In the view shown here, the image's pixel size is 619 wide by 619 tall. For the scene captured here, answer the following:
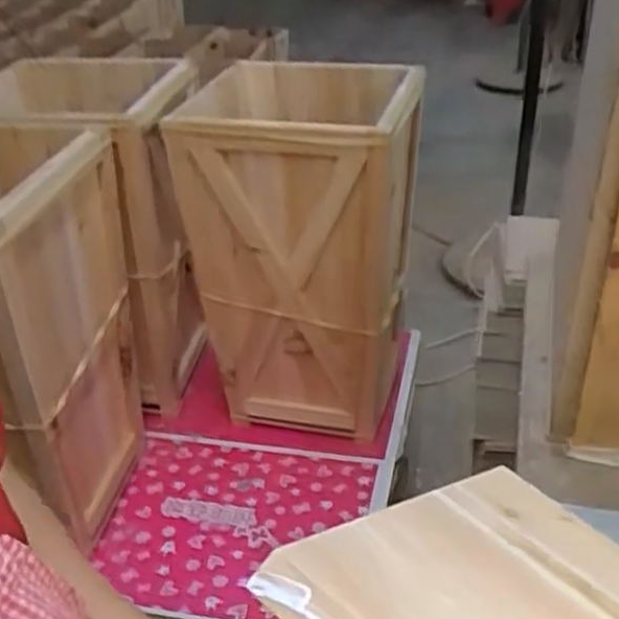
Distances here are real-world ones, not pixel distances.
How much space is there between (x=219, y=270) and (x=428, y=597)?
0.583 metres

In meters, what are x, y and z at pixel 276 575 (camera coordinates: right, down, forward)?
(-0.018, 0.142, 0.401)

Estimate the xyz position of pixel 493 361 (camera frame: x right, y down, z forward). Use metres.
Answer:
(0.278, 0.078, 1.140)

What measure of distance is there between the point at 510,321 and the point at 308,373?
0.314 metres

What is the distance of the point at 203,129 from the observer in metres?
0.823

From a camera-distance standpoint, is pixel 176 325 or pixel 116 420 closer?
pixel 116 420

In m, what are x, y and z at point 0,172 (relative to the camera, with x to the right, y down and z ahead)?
(-0.331, -0.147, 0.828)

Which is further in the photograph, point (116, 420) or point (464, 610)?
point (116, 420)

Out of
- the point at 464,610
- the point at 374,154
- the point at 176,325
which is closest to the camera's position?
the point at 464,610

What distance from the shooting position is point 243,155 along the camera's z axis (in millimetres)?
826

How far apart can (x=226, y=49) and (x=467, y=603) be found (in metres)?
2.369

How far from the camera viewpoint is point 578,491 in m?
0.616

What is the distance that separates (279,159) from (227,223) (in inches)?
4.43

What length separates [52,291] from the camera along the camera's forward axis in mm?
755

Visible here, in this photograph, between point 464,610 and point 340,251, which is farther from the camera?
point 340,251

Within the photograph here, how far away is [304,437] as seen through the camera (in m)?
1.043

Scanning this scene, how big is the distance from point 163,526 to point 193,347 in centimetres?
31.2

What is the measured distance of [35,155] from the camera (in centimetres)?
80.5

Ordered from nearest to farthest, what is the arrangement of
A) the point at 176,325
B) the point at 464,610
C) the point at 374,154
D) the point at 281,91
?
the point at 464,610, the point at 374,154, the point at 281,91, the point at 176,325

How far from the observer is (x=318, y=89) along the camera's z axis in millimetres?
947

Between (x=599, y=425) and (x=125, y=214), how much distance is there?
55.1 centimetres

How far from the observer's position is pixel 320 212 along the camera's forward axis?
84.4 cm

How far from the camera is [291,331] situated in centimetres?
95.1
